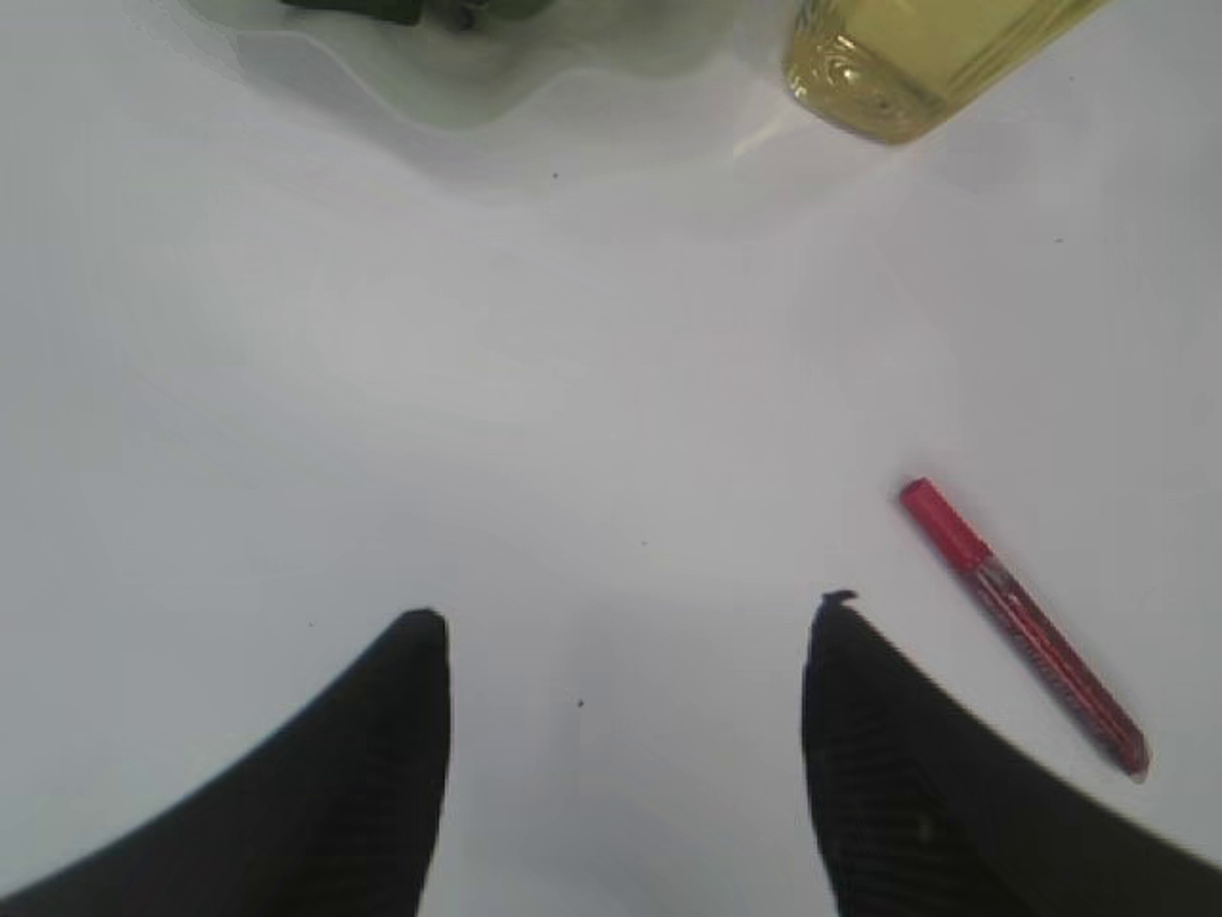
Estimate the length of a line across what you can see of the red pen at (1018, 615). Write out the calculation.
Real span ≈ 13.1 cm
Endpoints: (909, 483), (1146, 770)
Apparent span = √((1146 − 909)² + (770 − 483)²) = 372 px
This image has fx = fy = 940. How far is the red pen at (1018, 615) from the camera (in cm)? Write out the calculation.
Distance = focal length × real span ÷ apparent span = 940 × 13.1 ÷ 372 = 33.1 cm
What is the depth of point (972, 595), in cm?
32.7
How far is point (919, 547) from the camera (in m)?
0.325
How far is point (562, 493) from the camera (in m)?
0.309
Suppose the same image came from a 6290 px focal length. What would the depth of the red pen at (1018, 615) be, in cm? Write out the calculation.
Distance = focal length × real span ÷ apparent span = 6290 × 13.1 ÷ 372 = 221.5 cm
